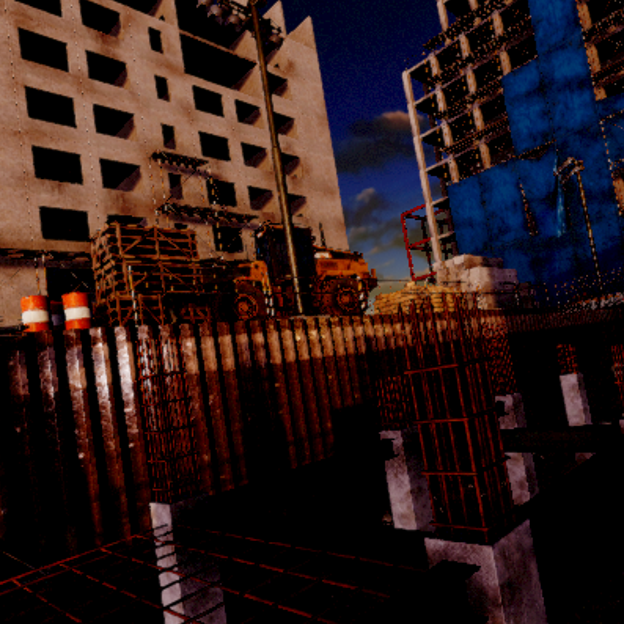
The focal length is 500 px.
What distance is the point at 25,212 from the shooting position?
3414cm

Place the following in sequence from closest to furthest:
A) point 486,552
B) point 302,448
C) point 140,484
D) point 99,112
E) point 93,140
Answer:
point 486,552 → point 140,484 → point 302,448 → point 93,140 → point 99,112

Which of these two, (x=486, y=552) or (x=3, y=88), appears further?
(x=3, y=88)

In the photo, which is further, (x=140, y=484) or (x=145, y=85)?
(x=145, y=85)

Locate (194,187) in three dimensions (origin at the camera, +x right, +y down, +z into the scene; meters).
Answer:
(-8.55, -9.27, 40.05)

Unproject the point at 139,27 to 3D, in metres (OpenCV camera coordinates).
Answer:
(-12.94, -21.88, 42.03)

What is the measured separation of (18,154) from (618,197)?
4542cm

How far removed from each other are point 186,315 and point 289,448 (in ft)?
15.0

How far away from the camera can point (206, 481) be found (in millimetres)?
12281

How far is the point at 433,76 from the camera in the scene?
55.9 metres

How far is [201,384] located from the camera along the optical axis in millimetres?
12733

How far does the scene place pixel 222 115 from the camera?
5025 centimetres

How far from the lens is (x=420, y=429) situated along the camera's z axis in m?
3.89

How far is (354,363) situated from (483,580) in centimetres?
1274

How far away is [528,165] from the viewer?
4552cm

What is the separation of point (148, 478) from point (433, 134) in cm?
5462

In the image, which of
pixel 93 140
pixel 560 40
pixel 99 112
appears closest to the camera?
pixel 93 140

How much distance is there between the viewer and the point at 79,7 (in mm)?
39272

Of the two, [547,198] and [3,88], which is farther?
[547,198]

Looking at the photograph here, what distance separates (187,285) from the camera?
14009 millimetres

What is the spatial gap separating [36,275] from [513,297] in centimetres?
2842

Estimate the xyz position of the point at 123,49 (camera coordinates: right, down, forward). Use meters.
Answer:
(-13.70, -19.53, 40.78)

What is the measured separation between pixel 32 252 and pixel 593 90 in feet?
145
